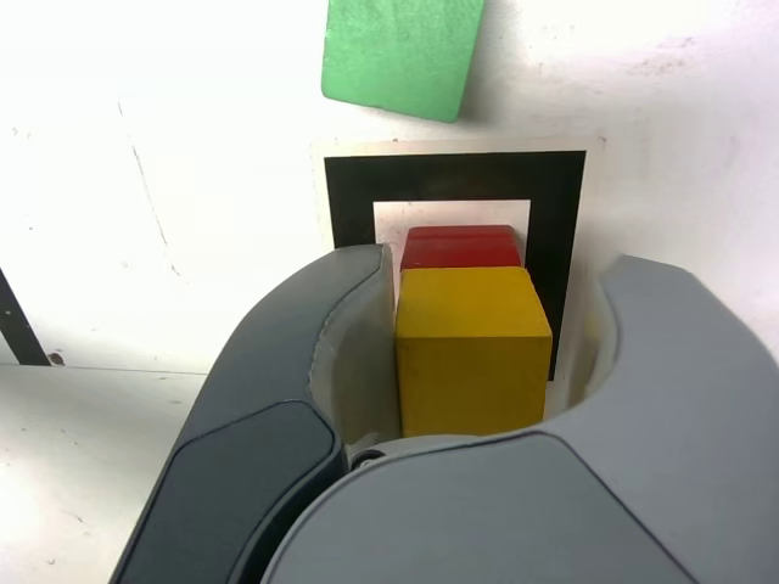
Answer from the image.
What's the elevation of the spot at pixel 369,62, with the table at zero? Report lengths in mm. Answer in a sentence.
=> Its height is 40mm.
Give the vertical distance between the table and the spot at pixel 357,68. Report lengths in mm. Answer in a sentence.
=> Its height is 40mm.
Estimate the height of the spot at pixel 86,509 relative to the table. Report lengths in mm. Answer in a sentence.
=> It's 0mm up.
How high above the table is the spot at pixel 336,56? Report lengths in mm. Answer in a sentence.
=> It's 40mm up.
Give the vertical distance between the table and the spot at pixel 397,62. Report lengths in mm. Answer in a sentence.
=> It's 40mm up.
